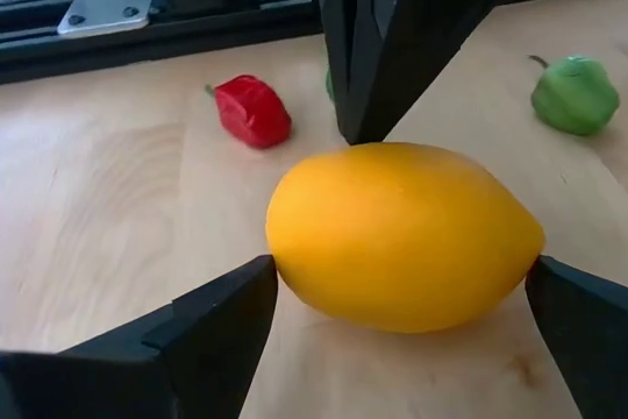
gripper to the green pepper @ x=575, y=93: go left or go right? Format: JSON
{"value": "right"}
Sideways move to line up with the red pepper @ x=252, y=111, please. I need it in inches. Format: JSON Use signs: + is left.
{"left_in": 2.4}
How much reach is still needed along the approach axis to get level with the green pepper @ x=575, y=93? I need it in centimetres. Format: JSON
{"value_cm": 7.0}
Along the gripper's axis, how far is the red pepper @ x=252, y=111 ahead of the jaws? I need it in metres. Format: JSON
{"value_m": 0.072}
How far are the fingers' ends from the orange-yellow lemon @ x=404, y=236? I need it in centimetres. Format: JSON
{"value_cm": 3.0}
